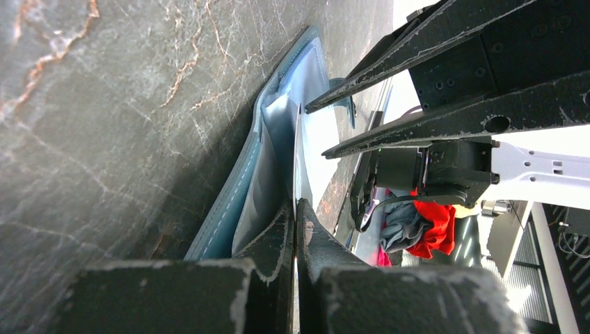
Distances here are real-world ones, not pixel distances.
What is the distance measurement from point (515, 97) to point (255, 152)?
11.2 cm

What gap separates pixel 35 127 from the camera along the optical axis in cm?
5.5

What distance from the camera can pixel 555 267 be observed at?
380.0 cm

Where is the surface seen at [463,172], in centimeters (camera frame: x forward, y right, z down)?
(34.8, 19.0, 0.5)

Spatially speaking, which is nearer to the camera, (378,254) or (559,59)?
(559,59)

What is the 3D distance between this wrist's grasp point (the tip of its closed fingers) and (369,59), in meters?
0.098

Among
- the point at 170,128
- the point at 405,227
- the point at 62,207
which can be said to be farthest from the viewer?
the point at 405,227

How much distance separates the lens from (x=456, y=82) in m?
0.160

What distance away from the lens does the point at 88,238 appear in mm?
67

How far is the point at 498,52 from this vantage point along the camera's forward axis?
137 millimetres

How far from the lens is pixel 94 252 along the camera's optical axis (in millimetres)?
68

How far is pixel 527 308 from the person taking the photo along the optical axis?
3773 millimetres

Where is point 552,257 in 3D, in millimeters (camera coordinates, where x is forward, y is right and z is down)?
(3899, 3313, 1166)

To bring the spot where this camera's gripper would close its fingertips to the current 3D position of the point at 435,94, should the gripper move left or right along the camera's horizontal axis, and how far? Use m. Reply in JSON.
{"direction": "right", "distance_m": 0.080}

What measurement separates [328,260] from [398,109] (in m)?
0.689

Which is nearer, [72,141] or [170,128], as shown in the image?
[72,141]

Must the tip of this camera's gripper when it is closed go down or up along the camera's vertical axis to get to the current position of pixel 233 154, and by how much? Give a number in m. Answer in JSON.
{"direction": "up", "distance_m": 0.024}

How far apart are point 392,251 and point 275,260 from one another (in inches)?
32.34

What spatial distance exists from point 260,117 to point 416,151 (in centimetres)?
32.2

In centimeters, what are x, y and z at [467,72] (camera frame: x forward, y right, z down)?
(15.2, 8.5, -4.9)

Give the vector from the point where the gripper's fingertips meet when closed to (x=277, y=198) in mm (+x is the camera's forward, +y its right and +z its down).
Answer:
(-8, -9, -4)

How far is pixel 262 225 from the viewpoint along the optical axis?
12.8 cm

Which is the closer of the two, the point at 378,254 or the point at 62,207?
the point at 62,207

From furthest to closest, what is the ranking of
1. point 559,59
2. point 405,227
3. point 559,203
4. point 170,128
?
point 405,227
point 559,203
point 559,59
point 170,128

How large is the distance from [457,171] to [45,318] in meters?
0.374

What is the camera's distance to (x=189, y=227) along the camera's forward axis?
98mm

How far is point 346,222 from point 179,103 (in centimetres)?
28.2
